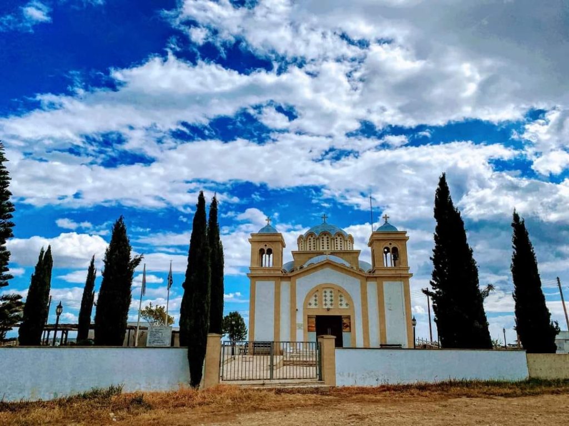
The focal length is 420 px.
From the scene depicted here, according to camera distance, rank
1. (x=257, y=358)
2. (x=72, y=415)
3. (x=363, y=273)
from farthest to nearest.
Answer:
(x=363, y=273)
(x=257, y=358)
(x=72, y=415)

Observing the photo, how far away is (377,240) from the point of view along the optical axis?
93.8 feet

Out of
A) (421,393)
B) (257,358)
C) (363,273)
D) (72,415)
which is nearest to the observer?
(72,415)

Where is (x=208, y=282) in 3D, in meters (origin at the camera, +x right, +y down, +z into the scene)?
(-2.75, 2.51, 15.17)

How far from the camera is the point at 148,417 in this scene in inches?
388

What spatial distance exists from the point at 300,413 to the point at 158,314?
33175mm

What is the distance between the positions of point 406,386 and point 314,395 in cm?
355

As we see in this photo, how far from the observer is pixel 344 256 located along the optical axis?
30.5m

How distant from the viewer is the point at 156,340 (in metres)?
17.0

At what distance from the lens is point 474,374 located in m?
14.9

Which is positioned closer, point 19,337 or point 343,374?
point 343,374

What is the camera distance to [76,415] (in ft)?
33.6

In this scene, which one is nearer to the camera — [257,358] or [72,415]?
[72,415]

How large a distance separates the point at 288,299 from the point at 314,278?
2.13m

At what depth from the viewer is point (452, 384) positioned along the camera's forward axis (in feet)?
46.9

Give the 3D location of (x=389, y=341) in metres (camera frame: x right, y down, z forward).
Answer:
(6.34, 7.74, 25.33)

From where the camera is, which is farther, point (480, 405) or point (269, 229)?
point (269, 229)

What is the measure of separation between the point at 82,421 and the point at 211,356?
472 centimetres

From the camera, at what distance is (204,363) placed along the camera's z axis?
1383 centimetres

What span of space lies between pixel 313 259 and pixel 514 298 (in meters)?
13.0

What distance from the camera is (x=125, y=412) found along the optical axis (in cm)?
1052

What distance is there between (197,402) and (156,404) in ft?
3.60

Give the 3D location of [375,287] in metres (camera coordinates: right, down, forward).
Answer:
(5.82, 4.72, 26.80)
